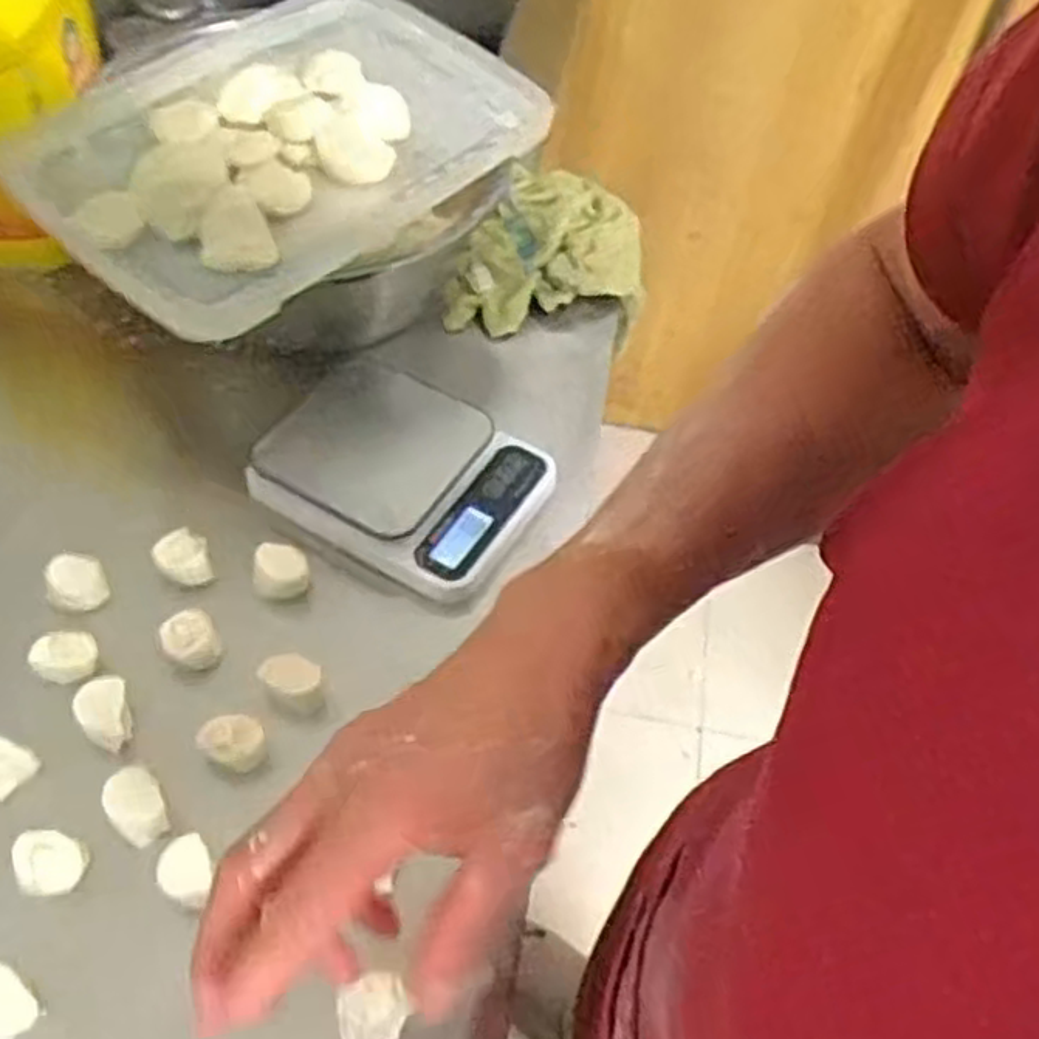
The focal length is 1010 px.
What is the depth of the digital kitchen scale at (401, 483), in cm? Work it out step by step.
Opposite edges: (289, 412), (511, 545)
Real size ≈ 18.7 cm
Apparent size = √((511 - 289)² + (545 - 412)²) = 259 px
Depth = focal length · real size / apparent size = 1010 · 18.7 / 259 = 72.9 cm
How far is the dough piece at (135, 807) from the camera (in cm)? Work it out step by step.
Opposite edges: (115, 771), (157, 841)
Real size ≈ 4.8 cm
Apparent size = √((157 - 115)² + (841 - 771)²) = 82 px
Depth = focal length · real size / apparent size = 1010 · 4.8 / 82 = 59.1 cm
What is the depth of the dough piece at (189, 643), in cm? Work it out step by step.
Opposite edges: (158, 641), (221, 641)
Real size ≈ 4.0 cm
Apparent size = 221 - 158 = 63 px
Depth = focal length · real size / apparent size = 1010 · 4.0 / 63 = 64.1 cm
